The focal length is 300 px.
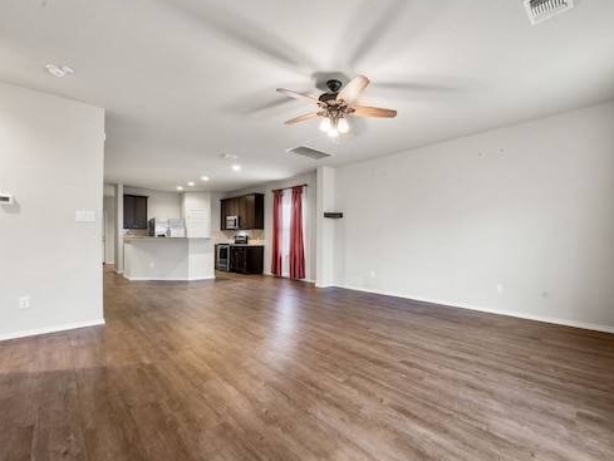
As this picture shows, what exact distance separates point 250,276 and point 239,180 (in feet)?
8.76

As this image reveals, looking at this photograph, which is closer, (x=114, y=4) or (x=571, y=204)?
(x=114, y=4)

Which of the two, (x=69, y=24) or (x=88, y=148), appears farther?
(x=88, y=148)

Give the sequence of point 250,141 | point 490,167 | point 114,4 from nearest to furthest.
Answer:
point 114,4 < point 490,167 < point 250,141

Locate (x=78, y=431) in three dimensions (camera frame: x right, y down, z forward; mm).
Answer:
(-1217, 1092, 1742)

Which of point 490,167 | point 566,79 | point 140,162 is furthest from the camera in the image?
point 140,162

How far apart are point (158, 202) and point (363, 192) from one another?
25.0 ft

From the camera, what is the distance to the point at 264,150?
5.41 m

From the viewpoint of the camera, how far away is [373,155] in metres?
5.54

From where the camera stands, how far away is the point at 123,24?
2314 millimetres

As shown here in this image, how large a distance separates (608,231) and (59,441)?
16.6 ft

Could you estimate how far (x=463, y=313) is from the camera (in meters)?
4.01

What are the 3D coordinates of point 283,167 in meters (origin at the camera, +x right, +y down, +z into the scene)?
(-0.47, -1.39, 6.80)

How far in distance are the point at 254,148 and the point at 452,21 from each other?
3.84 metres

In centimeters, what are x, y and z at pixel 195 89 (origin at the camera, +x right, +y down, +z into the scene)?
(-112, -145, 326)

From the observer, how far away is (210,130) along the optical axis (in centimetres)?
449

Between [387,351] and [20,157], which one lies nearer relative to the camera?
[387,351]

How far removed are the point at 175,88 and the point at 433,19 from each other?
2531 mm

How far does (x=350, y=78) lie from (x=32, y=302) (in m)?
3.99

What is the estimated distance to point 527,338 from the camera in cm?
295

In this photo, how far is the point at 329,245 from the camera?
6.64 meters

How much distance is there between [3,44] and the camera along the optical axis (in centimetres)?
265

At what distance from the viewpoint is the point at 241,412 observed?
6.08ft
